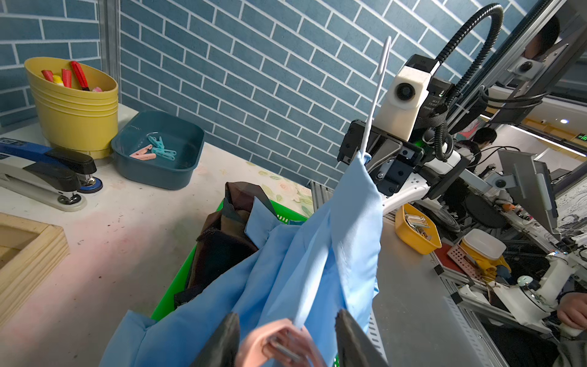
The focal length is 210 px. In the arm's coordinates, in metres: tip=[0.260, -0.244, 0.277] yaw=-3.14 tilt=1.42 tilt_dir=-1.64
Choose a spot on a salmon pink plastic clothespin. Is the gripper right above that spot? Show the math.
Salmon pink plastic clothespin: pixel (284, 343)
Going straight down, the gripper lands at: (286, 313)
Offset right in the image ≈ 0.002 m
Offset up in the image ≈ -0.009 m
Image right, in the arm's axes = (cos(yaw), sin(yaw)) = (cos(-3.14), sin(-3.14)) = (-1.000, -0.002)
Image up, in the arm's axes = (-sin(yaw), cos(yaw)) = (0.002, -1.000)
Move = offset right · image right + offset up · image up = 0.002 · (-1.000, -0.002) + (-0.009) · (0.002, -1.000) = (-0.002, 0.009) m
New position = tip + move = (0.260, -0.244) + (-0.002, 0.009) = (0.258, -0.235) m
Length of the move = √((-0.002)² + 0.009²) = 0.009 m
Lined up (within 0.02 m)? 0.009 < 0.02, so yes
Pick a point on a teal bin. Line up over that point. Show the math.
Teal bin: pixel (160, 172)
Going straight down, the gripper lands at: (286, 313)
Offset right in the image ≈ -0.192 m
Offset up in the image ≈ 0.331 m
Image right, in the arm's axes = (cos(yaw), sin(yaw)) = (cos(-3.14), sin(-3.14)) = (-1.000, -0.002)
Image up, in the arm's axes = (-sin(yaw), cos(yaw)) = (0.002, -1.000)
Move = offset right · image right + offset up · image up = -0.192 · (-1.000, -0.002) + 0.331 · (0.002, -1.000) = (0.193, -0.331) m
New position = tip + move = (0.260, -0.244) + (0.193, -0.331) = (0.453, -0.575) m
Length of the move = √(0.193² + (-0.331)²) = 0.383 m
Lined up already (within 0.02 m)? 0.383 ≥ 0.02, so no
